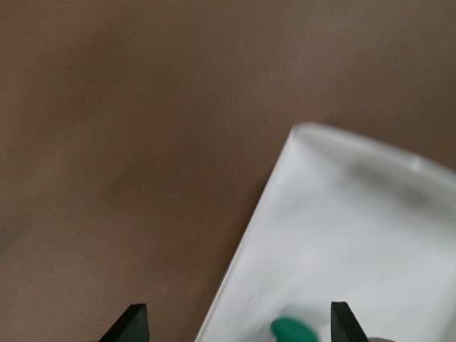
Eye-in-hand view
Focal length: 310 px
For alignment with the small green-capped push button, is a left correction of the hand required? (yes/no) no
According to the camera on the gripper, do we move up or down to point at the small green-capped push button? Needs to go down.
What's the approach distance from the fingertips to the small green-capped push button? Something like 68 millimeters.
